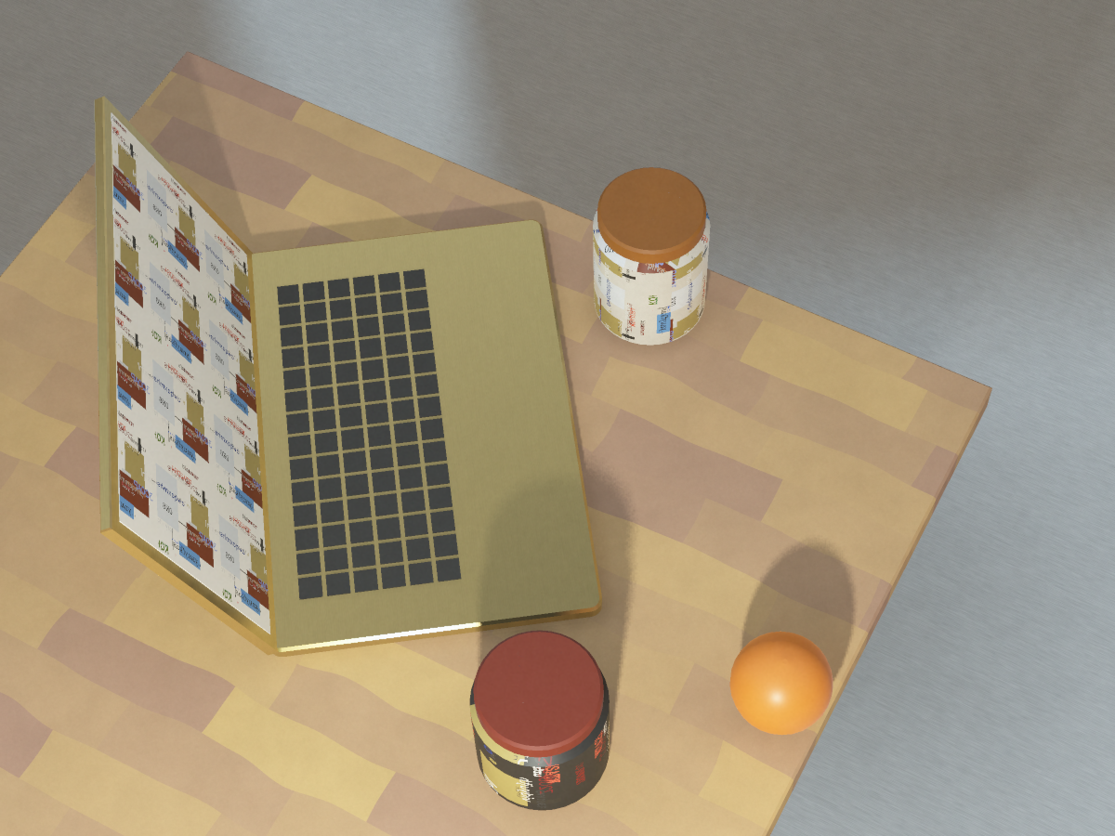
The distance between the lens and the jar located at <650, 255> is 139 centimetres.
Given the surface at <707, 135> and the laptop located at <334, 421>, the farther one from the lens is the surface at <707, 135>.
The direct distance between the jar located at <650, 255> and the laptop located at <334, 421> works out to 26 centimetres.
A straight line from the surface at <476, 582> to the ball located at <781, 683> would be 23 centimetres long.
As far as I can tell, the surface at <289, 269> is 151 centimetres from the camera.
Between the surface at <812, 756> and the ball located at <781, 683>, the nearer to the camera turns out to be the ball located at <781, 683>.
Comparing the surface at <901, 703> and the surface at <476, 582>, the more distant object is the surface at <901, 703>.
The camera is separated from the surface at <425, 337> by 148 centimetres.
